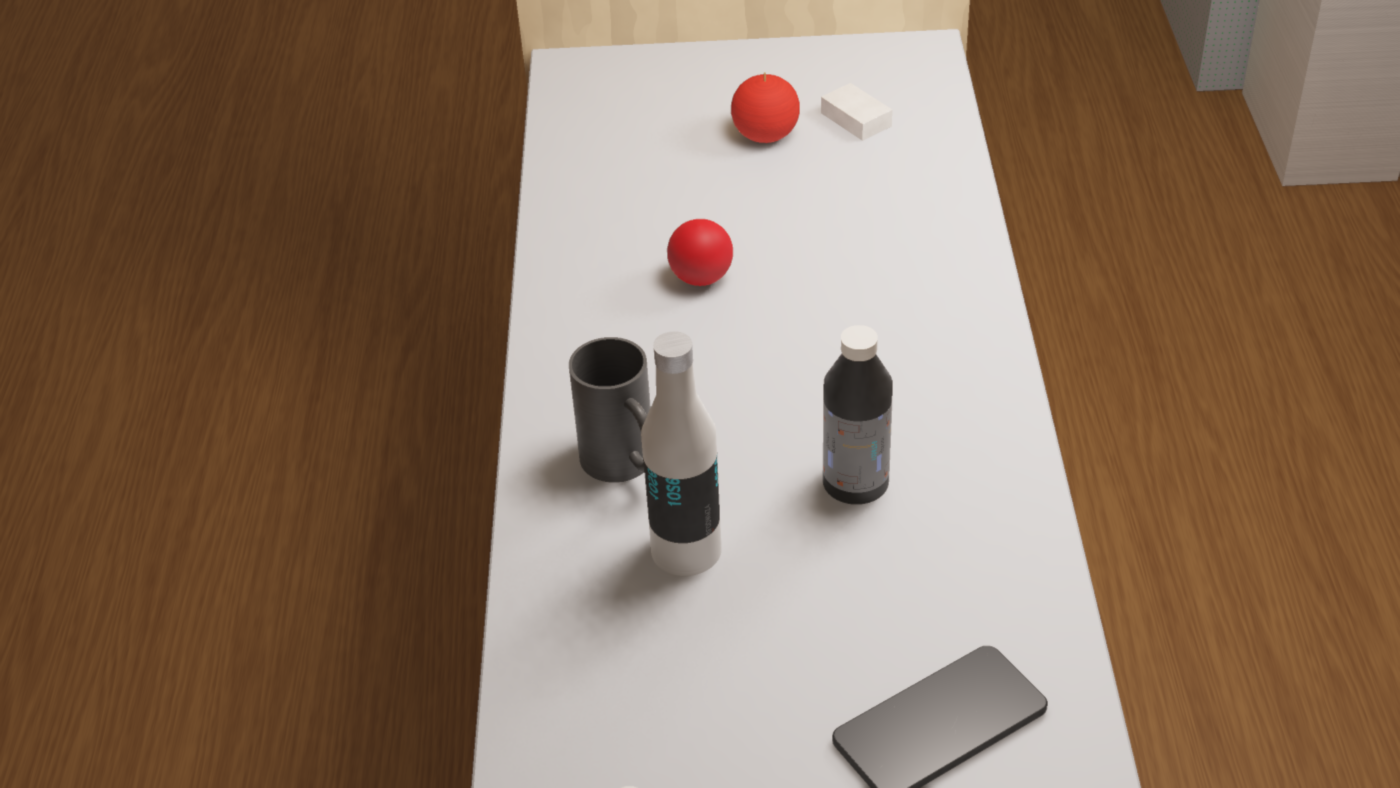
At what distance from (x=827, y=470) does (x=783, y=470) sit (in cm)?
5.5

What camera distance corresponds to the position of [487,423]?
2.783 meters

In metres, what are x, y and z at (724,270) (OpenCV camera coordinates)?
(0.024, -0.120, 1.803)

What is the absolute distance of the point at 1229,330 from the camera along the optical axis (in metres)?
2.871

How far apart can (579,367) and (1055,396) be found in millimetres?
1334

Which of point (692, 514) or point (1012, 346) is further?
point (1012, 346)

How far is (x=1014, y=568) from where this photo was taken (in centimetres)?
153.8

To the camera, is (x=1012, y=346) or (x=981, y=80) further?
(x=981, y=80)

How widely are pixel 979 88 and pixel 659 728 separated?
2.196 meters

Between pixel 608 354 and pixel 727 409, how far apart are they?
141mm

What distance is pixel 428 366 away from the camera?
9.465 ft

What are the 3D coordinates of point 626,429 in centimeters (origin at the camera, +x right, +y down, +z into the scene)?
(-6.3, 3.1, 159.2)

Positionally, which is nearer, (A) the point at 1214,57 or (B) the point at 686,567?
(B) the point at 686,567

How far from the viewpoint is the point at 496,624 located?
1516 mm

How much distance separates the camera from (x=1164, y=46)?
3.474 meters

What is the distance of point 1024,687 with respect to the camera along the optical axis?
4.712 feet

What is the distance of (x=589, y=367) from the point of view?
1.617m

